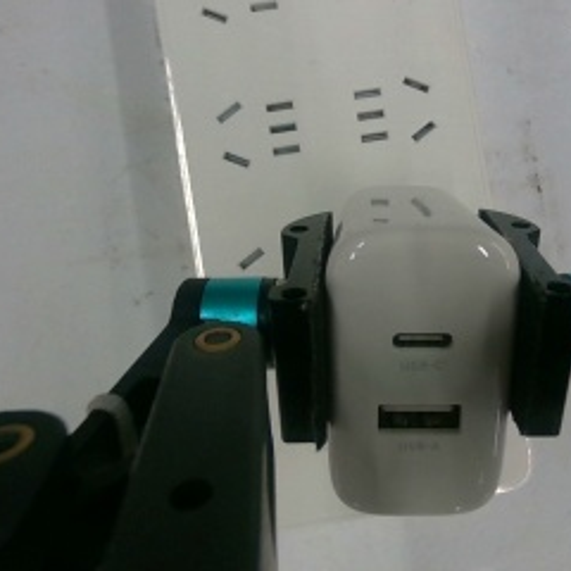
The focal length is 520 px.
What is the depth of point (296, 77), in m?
0.15
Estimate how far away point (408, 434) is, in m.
0.10
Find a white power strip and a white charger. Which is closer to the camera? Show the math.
White power strip: pixel (324, 86), depth ≈ 14.8 cm
White charger: pixel (422, 270), depth ≈ 8.8 cm
Compare the depths: 8.8 < 14.8
Closer to the camera: white charger
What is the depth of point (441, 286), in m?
0.09
